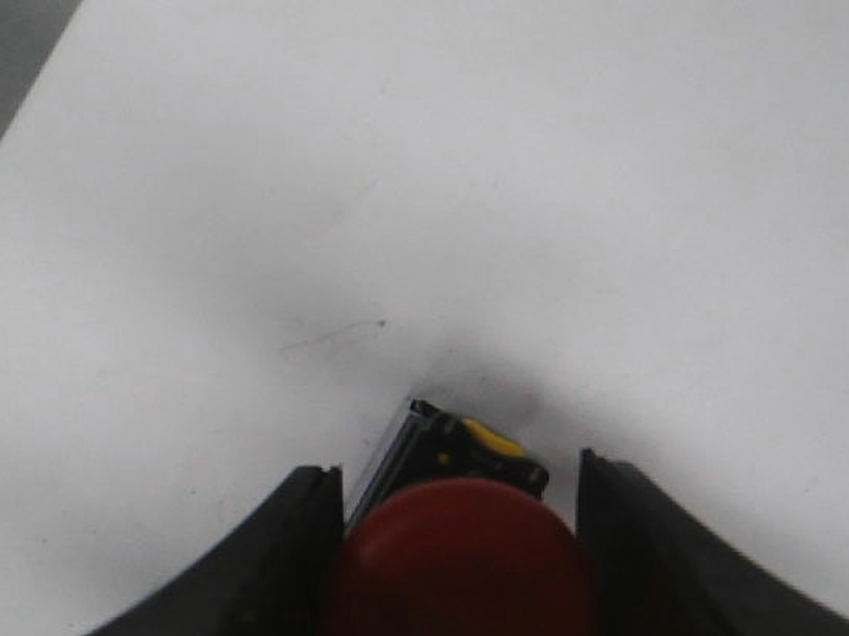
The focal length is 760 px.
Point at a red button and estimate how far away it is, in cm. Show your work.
Location: (459, 621)
Opposite edges: (325, 612), (596, 612)
Span in pixels = 596 - 325 = 271 px
True span ~ 3.7 cm
Distance = focal length * true span / span in pixels = 760 * 3.7 / 271 = 10.4 cm
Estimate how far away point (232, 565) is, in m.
0.09
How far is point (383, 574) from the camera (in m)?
0.10
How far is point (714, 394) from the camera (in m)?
0.18
